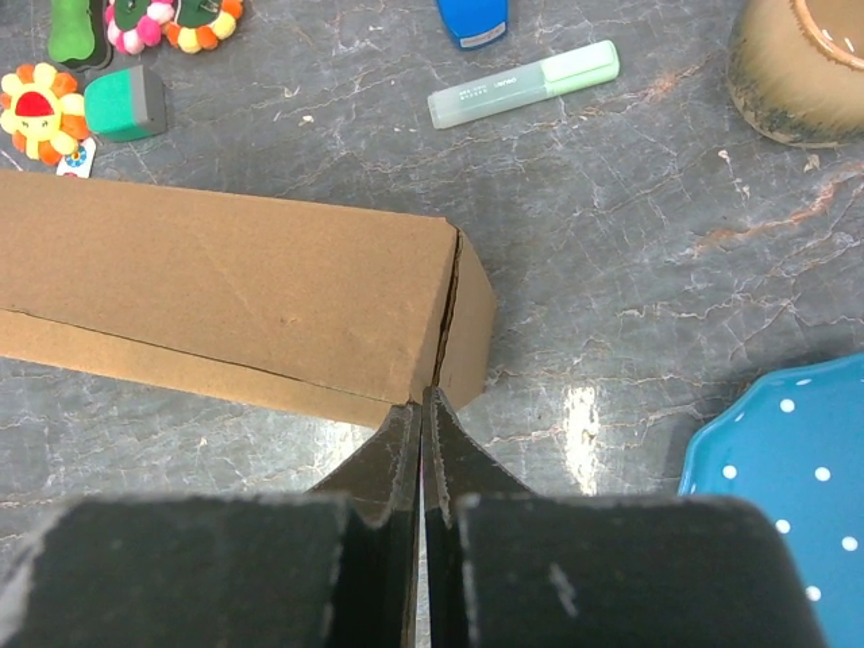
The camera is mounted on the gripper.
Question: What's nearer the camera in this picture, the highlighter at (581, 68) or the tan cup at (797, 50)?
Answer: The tan cup.

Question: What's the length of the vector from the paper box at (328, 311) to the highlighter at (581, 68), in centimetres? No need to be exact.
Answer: Approx. 25 cm.

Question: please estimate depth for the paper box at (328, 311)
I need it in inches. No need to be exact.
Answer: Approx. 6 in.

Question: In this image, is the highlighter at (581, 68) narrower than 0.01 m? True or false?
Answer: False.

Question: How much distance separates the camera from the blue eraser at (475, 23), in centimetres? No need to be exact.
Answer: Approx. 33 cm.

